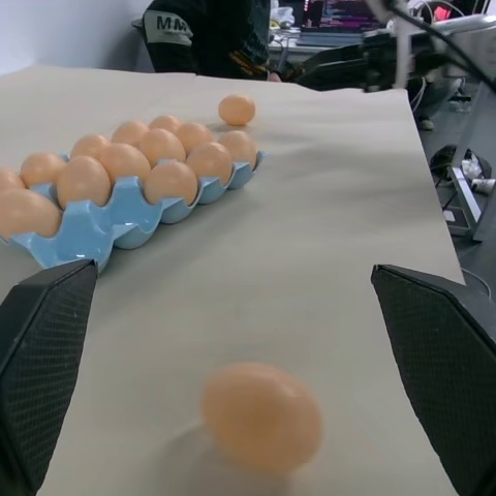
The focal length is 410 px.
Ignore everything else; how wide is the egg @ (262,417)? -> Something like 4.7 centimeters.
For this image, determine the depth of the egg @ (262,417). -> Roughly 14.7 centimeters.
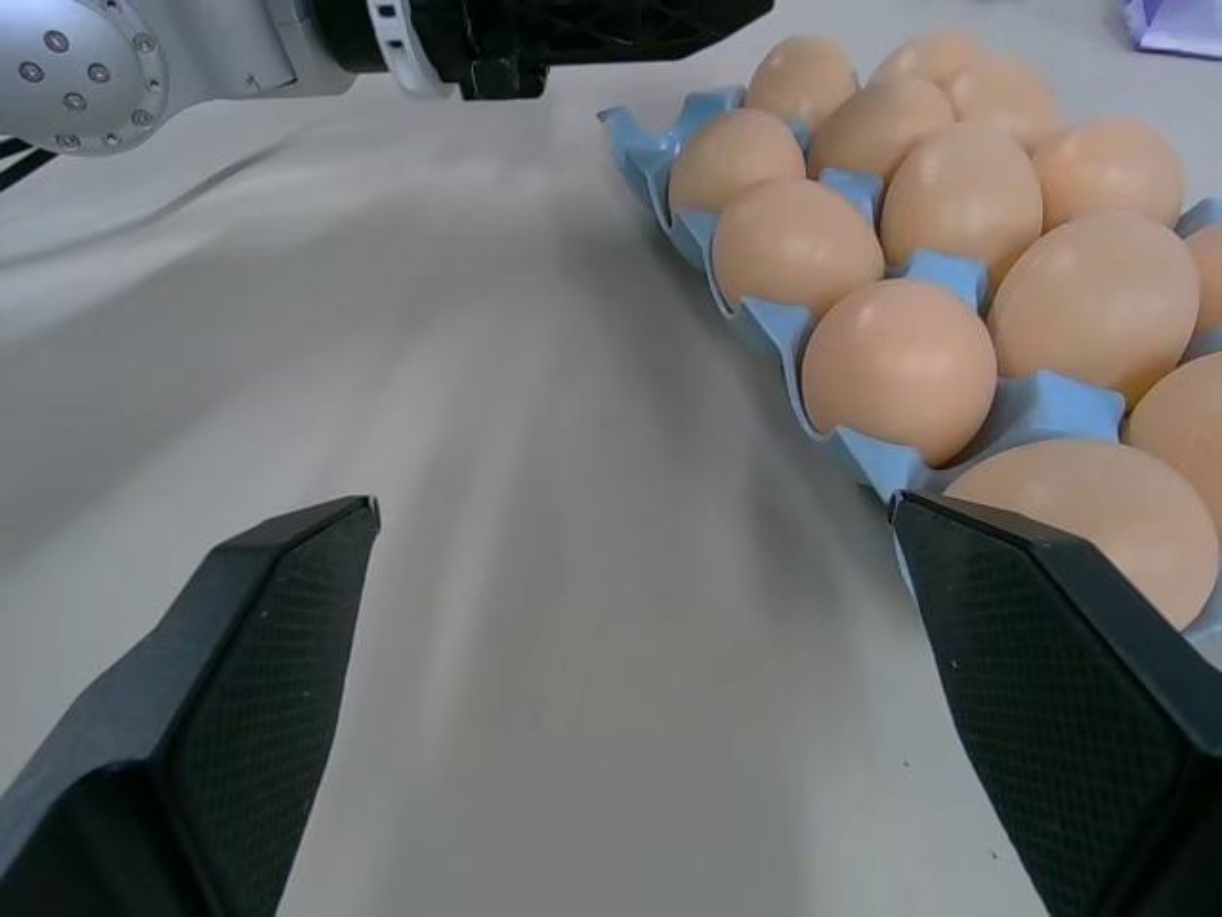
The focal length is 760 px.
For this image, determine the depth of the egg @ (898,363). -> Roughly 15.4 centimeters.
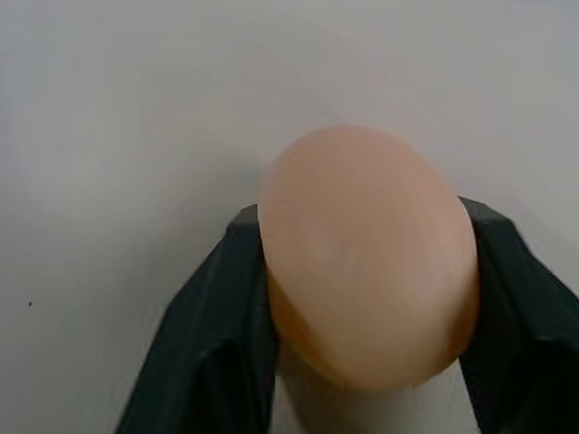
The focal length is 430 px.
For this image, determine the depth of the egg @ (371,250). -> Roughly 6.3 centimeters.
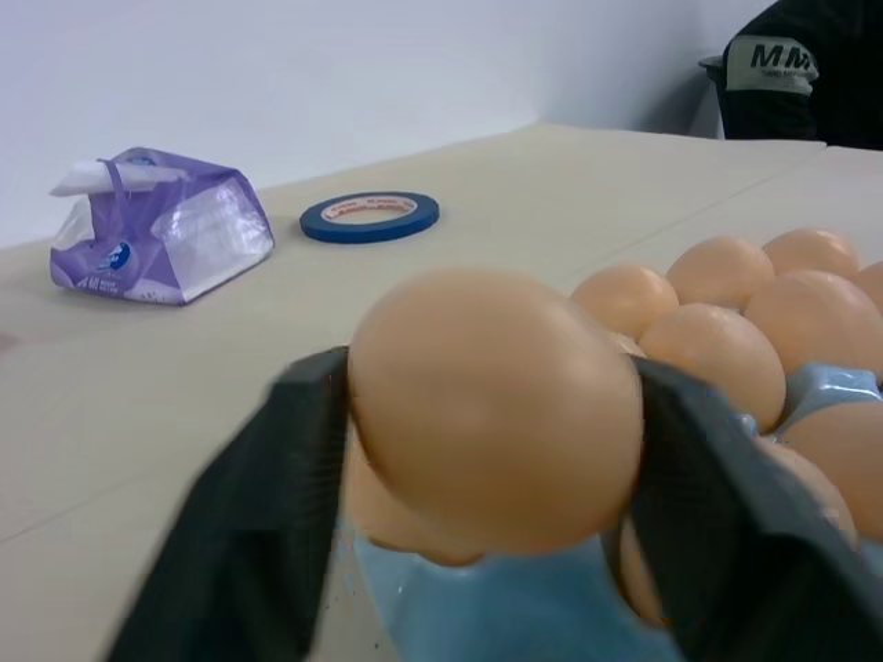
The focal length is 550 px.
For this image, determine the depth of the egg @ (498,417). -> Roughly 7.5 centimeters.
